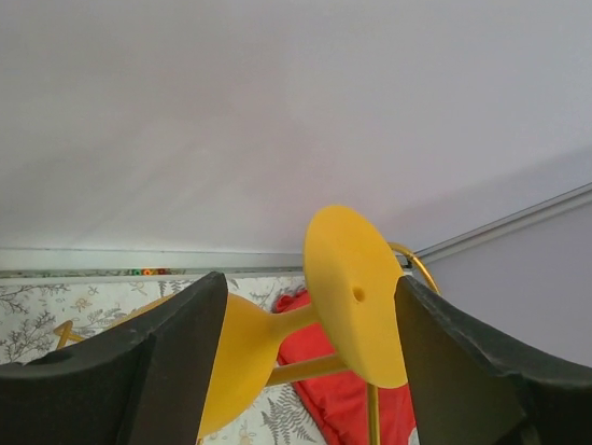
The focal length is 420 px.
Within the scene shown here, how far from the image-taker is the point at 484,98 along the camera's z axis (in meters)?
0.336

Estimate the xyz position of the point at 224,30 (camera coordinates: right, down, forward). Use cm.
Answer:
(-3.5, -9.5, 20.8)

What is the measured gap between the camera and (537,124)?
0.415 metres

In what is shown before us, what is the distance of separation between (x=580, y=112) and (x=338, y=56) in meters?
0.316

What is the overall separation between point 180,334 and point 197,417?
33 mm

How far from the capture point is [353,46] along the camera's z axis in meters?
0.241

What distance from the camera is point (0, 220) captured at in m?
0.345

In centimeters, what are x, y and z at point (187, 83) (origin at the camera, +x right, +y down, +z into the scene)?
(-6.1, -7.8, 24.0)

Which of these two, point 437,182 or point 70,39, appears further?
point 437,182

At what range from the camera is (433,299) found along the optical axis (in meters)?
0.114

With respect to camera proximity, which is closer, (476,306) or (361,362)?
(361,362)

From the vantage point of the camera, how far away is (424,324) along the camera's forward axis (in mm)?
111

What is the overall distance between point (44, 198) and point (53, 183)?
0.087ft

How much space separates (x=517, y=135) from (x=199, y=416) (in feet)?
1.418

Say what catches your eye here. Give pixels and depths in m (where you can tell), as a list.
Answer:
- bowl (231, 358): 0.188 m
- gold rack wire (374, 439)

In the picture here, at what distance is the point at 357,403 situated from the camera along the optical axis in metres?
0.578

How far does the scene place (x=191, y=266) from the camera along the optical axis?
1.732ft

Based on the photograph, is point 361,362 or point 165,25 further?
point 165,25
